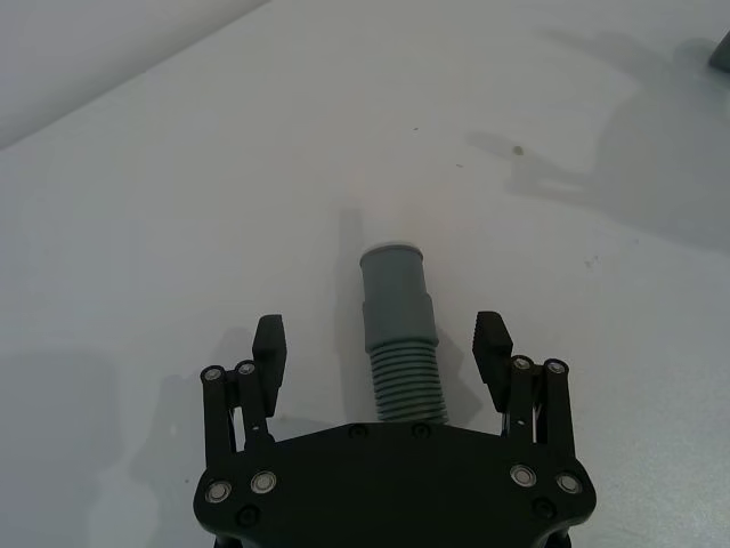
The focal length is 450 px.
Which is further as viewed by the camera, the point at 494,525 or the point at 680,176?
the point at 680,176

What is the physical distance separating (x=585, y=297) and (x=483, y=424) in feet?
0.245

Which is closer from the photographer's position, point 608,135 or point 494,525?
point 494,525

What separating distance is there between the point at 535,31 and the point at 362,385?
23.7 cm

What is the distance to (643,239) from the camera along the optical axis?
0.703 ft

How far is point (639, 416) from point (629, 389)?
11 millimetres

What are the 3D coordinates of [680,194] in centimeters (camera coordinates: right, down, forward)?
(16.2, -4.2, 22.7)

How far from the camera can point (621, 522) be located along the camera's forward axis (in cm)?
16.1

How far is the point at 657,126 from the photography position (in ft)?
0.811

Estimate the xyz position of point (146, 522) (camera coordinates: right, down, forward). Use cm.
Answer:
(-8.6, 9.7, 17.6)

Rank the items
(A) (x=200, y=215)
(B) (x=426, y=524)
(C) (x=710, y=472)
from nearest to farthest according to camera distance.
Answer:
(B) (x=426, y=524) → (C) (x=710, y=472) → (A) (x=200, y=215)

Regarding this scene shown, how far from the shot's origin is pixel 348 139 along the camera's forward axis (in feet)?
0.810

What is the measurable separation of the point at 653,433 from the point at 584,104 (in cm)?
17.5

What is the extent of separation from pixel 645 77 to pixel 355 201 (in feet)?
0.628

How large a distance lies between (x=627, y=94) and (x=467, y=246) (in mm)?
146

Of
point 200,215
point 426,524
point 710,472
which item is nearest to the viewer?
point 426,524

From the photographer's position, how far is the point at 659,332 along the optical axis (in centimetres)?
19.4

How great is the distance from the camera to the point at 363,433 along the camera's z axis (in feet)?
0.351

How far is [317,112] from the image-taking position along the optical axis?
25.8 centimetres

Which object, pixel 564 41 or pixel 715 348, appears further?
pixel 564 41

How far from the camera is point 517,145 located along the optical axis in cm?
23.5

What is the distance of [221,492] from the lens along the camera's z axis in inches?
3.97

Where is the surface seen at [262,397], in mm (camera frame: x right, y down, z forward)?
(-32, 39, 142)
